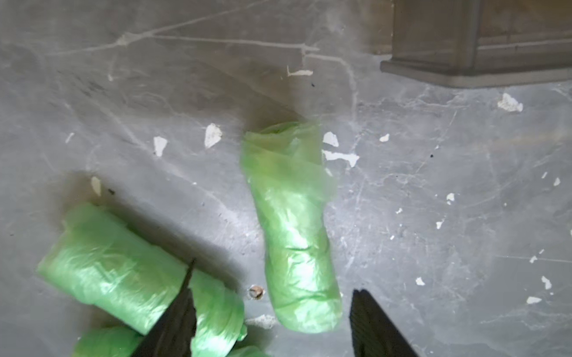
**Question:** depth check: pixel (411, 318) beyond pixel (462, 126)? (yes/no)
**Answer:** yes

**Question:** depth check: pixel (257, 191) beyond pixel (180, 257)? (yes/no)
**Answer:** no

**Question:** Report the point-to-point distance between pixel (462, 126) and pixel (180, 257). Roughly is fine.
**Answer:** 180 mm

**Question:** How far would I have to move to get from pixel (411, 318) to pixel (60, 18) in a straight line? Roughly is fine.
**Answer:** 265 mm

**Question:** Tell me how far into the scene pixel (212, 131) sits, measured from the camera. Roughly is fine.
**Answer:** 157 mm

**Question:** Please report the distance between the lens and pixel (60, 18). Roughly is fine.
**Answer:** 131 mm

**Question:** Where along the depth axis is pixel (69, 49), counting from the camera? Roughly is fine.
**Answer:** 136 mm

